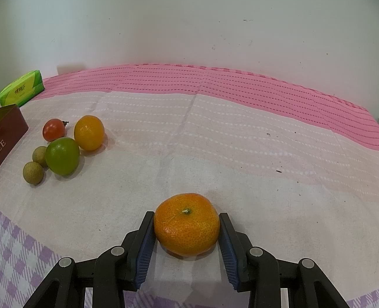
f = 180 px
Operator: Going by depth from the camera, is the cloth near (214,148) the nearer one relative to pixel (224,182)?
Robot: Nope
Operator: Q: distance between the orange near (186,224) and the cloth near (214,148), in inches? A rough figure will do. Just the number.
Robot: 4
Operator: depth of pixel (198,267)
(in inches) A rough figure will do. Just the number.
Robot: 4
Operator: distance from camera to pixel (112,63), in inches? A rough figure will do. Just the number.
Robot: 15
